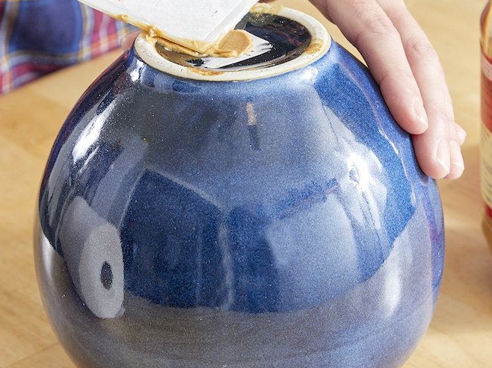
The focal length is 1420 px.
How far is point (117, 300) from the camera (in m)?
0.601
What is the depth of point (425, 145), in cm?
63.8
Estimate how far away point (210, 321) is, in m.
0.588
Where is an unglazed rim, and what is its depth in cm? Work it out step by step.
Position in the image: (245, 73)
Edge pixels: (143, 60), (331, 39)
Size in pixels = sqrt((331 - 143)^2 + (60 - 39)^2) = 189 px
Physical size ≈ 8.2 cm
Distance from the camera = focal length * physical size / size in pixels = 1420 * 8.2 / 189 = 61.6 cm
